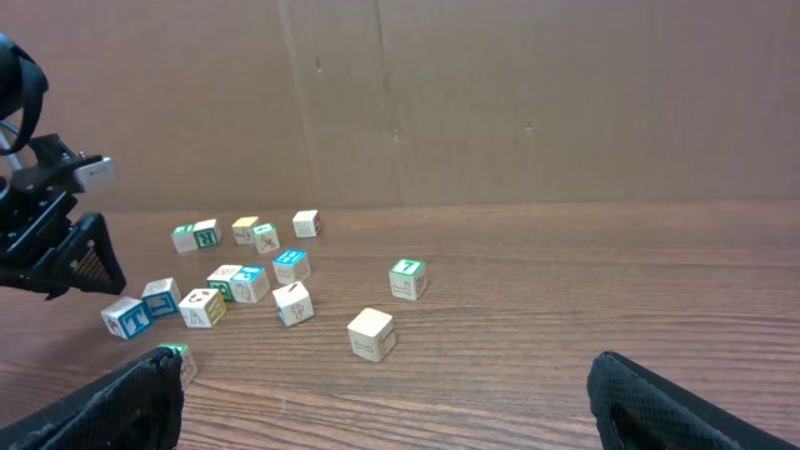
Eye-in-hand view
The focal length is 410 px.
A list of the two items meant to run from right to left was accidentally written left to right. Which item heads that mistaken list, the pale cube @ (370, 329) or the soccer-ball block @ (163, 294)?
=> the soccer-ball block
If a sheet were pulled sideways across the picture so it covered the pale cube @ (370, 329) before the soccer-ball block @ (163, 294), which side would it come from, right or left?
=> right
